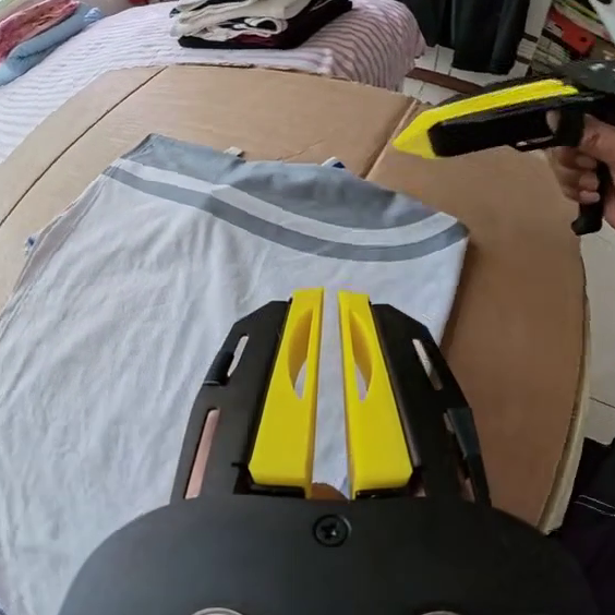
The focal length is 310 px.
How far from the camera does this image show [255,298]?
9.09 inches

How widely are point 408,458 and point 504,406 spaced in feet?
0.577

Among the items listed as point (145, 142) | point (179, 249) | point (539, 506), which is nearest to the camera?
point (539, 506)

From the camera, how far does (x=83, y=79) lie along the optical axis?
23.09 inches

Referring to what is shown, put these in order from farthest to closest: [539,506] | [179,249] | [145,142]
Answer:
[145,142] > [179,249] > [539,506]

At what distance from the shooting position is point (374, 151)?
0.965 feet

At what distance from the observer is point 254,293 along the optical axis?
23.2cm

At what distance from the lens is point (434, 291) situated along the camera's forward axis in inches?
8.71

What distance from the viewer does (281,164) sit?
259mm

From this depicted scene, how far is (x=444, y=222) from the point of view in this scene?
239 millimetres

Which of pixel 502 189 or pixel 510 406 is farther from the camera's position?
pixel 502 189

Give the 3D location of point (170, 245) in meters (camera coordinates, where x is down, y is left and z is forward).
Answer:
(-0.054, 0.122, 0.256)

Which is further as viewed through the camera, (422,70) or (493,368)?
(422,70)

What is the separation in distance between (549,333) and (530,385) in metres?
0.051

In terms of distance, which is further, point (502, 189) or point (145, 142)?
point (145, 142)

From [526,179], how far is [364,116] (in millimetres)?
203

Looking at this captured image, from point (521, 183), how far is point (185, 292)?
0.357 m

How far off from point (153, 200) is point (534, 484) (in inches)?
16.51

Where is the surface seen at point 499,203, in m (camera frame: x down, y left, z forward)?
(-0.103, -0.193, 0.260)

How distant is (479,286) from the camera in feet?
0.748

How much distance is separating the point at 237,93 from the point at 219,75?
0.093 metres

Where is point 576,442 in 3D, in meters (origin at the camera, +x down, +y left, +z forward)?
(0.112, -0.214, 0.175)

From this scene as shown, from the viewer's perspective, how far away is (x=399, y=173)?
10.98 inches
